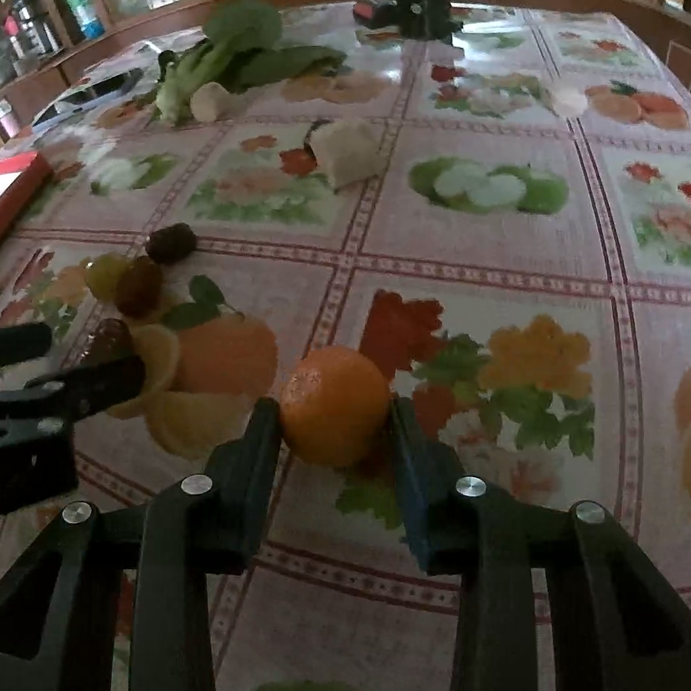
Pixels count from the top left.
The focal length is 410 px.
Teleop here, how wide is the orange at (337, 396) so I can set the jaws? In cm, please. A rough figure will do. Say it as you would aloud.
Three centimetres.
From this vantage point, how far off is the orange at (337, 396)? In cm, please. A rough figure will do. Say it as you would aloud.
Ten centimetres.
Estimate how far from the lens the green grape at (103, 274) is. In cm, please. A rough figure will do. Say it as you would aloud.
Eighteen centimetres.
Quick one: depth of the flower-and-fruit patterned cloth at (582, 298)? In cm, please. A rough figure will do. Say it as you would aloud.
Fourteen centimetres.
